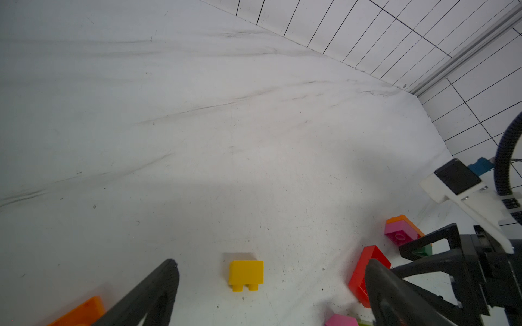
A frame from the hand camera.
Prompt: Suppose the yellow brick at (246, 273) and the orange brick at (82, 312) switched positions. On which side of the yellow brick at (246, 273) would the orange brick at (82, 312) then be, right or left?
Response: Right.

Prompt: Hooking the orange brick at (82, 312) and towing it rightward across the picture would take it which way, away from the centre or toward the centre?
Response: Toward the centre.

